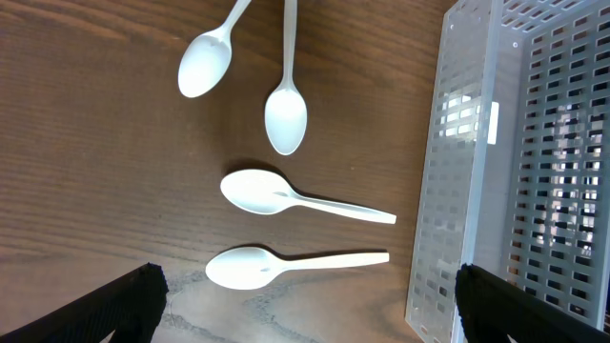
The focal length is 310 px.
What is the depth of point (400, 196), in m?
0.31
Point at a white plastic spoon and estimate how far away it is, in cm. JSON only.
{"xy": [206, 58], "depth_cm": 26.2}
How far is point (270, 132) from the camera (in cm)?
27.5
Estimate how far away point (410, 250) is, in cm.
30.8
